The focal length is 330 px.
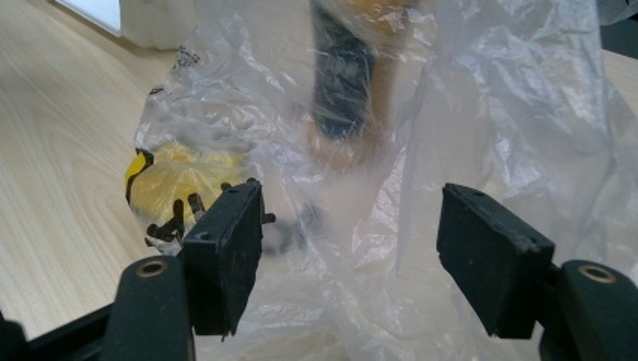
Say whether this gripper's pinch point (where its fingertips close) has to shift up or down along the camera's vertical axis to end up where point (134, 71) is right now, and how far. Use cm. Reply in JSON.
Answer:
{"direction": "up", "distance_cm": 11.6}

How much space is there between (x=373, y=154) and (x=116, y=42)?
1.086 feet

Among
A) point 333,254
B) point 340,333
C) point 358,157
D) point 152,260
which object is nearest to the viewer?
point 152,260

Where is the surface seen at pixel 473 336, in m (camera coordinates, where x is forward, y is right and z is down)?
(0.163, 0.077, 0.078)

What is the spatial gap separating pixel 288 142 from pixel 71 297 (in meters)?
0.156

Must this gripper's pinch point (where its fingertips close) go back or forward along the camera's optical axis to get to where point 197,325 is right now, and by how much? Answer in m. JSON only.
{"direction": "back", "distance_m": 0.042}

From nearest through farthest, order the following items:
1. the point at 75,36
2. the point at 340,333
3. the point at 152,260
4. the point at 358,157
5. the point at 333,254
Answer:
1. the point at 152,260
2. the point at 340,333
3. the point at 333,254
4. the point at 358,157
5. the point at 75,36

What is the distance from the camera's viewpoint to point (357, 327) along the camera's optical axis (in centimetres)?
16.6

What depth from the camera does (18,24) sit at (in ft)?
1.274

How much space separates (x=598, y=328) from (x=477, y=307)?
0.033 metres

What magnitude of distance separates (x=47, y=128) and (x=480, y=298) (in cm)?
32.8

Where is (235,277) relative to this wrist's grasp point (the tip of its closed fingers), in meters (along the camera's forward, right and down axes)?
(-0.037, -0.028, 0.016)

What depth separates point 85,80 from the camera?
0.315 meters

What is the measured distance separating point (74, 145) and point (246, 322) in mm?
203

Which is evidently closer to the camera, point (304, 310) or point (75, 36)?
point (304, 310)

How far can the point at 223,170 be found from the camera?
213 mm

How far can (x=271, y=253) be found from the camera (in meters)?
0.193

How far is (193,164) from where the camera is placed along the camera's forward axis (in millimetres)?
208

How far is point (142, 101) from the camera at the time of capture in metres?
0.293

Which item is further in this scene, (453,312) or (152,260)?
(453,312)

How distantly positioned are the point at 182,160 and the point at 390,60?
0.141 metres

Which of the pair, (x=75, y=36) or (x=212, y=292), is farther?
(x=75, y=36)

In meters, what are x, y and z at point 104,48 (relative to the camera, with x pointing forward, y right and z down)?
(0.356, -0.235, -0.144)

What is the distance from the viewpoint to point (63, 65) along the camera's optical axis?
0.331 meters

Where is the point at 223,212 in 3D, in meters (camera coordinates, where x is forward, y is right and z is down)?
(0.081, -0.023, 0.008)

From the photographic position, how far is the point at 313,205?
8.58 inches

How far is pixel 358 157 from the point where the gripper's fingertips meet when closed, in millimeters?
119
